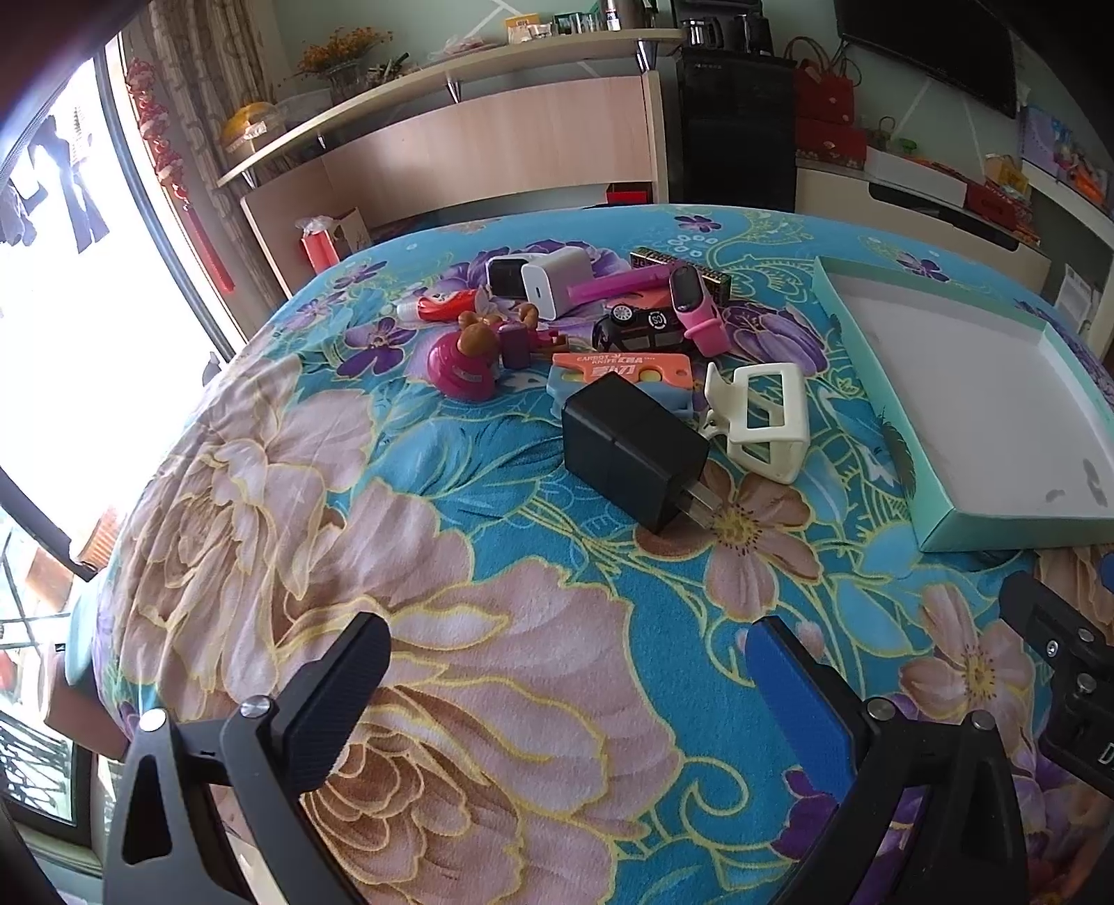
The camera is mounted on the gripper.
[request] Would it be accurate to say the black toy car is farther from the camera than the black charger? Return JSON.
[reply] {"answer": "yes"}
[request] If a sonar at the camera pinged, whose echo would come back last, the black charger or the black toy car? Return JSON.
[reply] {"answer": "the black toy car"}
